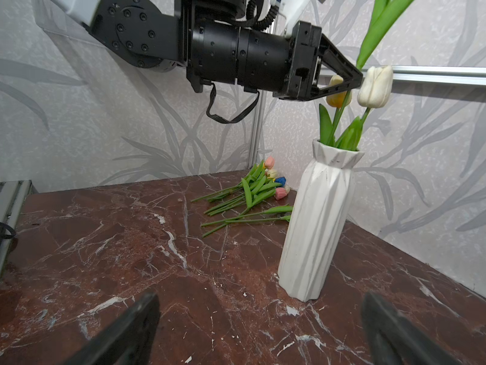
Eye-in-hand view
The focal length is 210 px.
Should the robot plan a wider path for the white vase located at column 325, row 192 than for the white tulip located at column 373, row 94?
yes
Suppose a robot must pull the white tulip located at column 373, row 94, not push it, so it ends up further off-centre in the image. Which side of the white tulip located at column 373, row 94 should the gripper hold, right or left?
right
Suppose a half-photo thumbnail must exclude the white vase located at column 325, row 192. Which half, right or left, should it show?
left
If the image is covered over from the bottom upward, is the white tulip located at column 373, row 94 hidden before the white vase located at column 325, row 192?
no
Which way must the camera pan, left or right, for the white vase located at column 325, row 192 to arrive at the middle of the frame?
right
